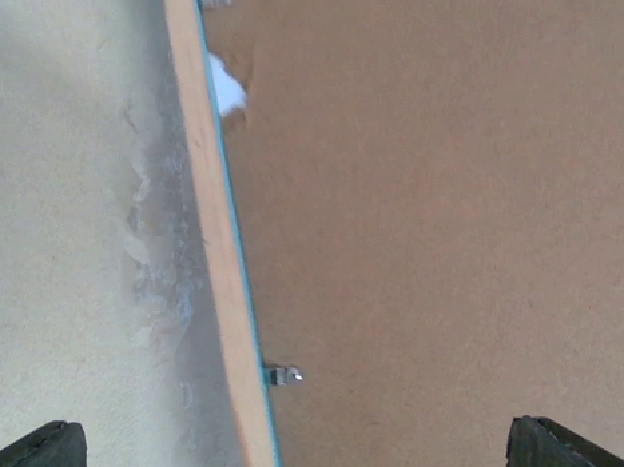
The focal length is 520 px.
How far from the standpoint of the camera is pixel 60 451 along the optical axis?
8.2cm

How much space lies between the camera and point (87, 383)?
0.199 meters

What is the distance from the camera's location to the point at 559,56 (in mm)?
241

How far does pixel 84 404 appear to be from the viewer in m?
0.197

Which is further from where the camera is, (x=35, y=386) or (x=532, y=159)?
(x=532, y=159)

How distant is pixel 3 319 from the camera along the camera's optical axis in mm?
174

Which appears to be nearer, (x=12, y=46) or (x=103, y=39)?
(x=12, y=46)

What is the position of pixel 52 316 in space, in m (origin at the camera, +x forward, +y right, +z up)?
(0.190, -0.097, -0.031)

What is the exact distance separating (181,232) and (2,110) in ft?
0.326

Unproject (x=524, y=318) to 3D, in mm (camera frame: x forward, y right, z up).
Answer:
(232, 94, -38)

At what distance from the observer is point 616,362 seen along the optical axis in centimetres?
22.6

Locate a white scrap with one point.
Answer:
[225,88]

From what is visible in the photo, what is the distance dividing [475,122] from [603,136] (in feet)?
0.180

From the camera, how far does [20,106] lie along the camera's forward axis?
0.628ft

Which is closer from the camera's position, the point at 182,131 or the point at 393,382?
the point at 393,382

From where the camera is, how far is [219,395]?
10.76 inches

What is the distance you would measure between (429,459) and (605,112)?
0.173m

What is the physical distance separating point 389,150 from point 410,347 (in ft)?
0.301
